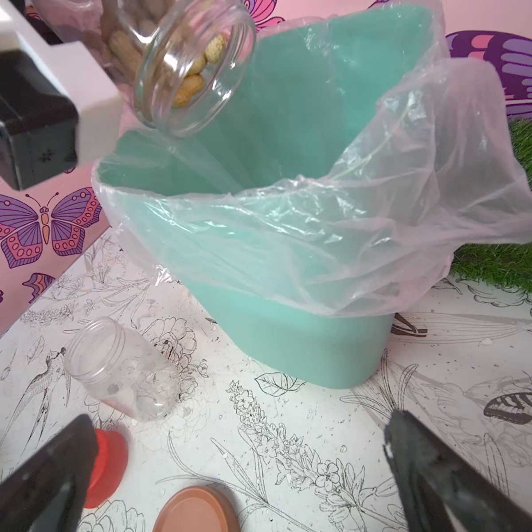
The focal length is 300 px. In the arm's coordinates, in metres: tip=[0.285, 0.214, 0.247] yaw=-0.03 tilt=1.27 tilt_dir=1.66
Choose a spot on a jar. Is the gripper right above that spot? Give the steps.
Jar: at (125, 373)
Going straight down, the gripper lands at: (338, 527)
Offset right in the picture ≈ -0.175 m
Offset up in the picture ≈ 0.106 m
Picture right, in the arm's axes = (cos(yaw), sin(yaw)) = (cos(-0.03), sin(-0.03)) = (1.000, -0.030)
Picture up, in the arm's axes = (-sin(yaw), cos(yaw)) = (0.030, 1.000)
Move = offset right × picture right + offset up × picture up = -0.175 × (1.000, -0.030) + 0.106 × (0.030, 1.000) = (-0.172, 0.111) m
Goal = tip + move = (0.285, 0.214) + (-0.172, 0.111) = (0.113, 0.325) m
Distance to move = √((-0.172)² + 0.111²) = 0.205 m
Lined up (within 0.02 m)? 0.205 ≥ 0.02, so no
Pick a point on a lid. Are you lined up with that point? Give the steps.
Lid: at (196, 510)
Going straight down, the gripper lands at: (338, 527)
Offset right in the picture ≈ -0.125 m
Offset up in the picture ≈ 0.011 m
Picture right, in the arm's axes = (cos(yaw), sin(yaw)) = (cos(-0.03), sin(-0.03)) = (1.000, -0.030)
Picture up, in the arm's axes = (-sin(yaw), cos(yaw)) = (0.030, 1.000)
Move = offset right × picture right + offset up × picture up = -0.125 × (1.000, -0.030) + 0.011 × (0.030, 1.000) = (-0.125, 0.015) m
Goal = tip + move = (0.285, 0.214) + (-0.125, 0.015) = (0.160, 0.229) m
Distance to move = √((-0.125)² + 0.015²) = 0.126 m
Lined up (within 0.02 m)? 0.126 ≥ 0.02, so no
